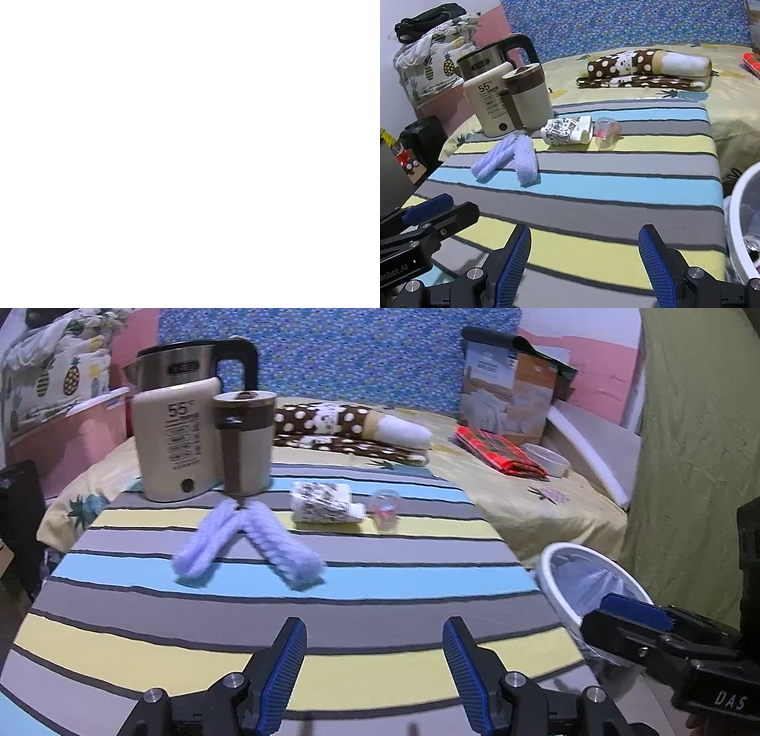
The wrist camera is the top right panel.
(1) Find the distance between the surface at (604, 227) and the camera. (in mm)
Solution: Its depth is about 235 mm.
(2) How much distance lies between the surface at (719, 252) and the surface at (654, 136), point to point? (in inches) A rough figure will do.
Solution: The distance is about 9 in.
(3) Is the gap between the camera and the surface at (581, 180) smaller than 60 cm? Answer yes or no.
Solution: yes
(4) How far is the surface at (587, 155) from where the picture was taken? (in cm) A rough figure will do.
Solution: Maybe 36 cm.
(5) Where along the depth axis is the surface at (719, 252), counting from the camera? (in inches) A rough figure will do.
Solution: About 6 in.
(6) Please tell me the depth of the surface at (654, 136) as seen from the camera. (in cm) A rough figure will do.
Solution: It's about 35 cm away.
